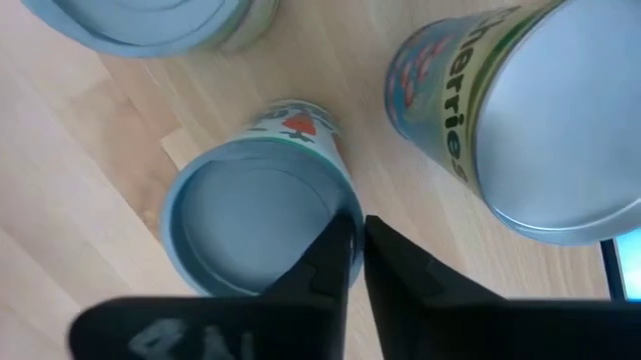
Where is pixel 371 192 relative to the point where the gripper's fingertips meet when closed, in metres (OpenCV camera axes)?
(0.020, -0.010, 0.083)

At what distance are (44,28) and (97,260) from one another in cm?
16.5

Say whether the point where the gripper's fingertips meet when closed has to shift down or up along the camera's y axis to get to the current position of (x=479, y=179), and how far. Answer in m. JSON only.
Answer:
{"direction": "up", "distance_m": 0.018}

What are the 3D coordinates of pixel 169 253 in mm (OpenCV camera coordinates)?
(-51, 25, 108)

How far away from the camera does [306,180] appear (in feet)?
0.348

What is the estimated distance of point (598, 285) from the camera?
0.733 feet

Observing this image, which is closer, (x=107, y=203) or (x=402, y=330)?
(x=402, y=330)

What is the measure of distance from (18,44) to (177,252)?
0.193m

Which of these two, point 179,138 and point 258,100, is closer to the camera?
point 258,100

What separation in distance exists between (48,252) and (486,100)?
309mm

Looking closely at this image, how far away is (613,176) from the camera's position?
0.087m

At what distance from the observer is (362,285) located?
0.218 metres

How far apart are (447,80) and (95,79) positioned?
0.697 feet

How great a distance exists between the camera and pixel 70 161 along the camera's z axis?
0.222 meters

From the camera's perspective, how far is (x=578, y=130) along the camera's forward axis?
0.269 ft

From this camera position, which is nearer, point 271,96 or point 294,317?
point 294,317

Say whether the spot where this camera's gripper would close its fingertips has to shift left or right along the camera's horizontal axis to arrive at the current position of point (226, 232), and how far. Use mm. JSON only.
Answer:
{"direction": "left", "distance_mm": 43}

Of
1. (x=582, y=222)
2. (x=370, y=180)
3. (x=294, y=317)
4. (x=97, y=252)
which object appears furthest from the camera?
(x=97, y=252)

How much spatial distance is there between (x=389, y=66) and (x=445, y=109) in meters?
0.079

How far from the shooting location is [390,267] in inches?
2.96

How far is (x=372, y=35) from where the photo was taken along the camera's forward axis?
16.2cm

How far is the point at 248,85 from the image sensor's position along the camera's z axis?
0.552ft

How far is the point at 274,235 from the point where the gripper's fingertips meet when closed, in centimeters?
2.7

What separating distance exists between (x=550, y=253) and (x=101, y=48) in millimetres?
260

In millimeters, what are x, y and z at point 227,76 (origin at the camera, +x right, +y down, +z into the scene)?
(-48, -52, 166)

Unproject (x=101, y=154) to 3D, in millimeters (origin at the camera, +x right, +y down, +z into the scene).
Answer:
(-151, -16, 221)

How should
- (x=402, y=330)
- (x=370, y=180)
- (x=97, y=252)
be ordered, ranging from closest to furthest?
1. (x=402, y=330)
2. (x=370, y=180)
3. (x=97, y=252)
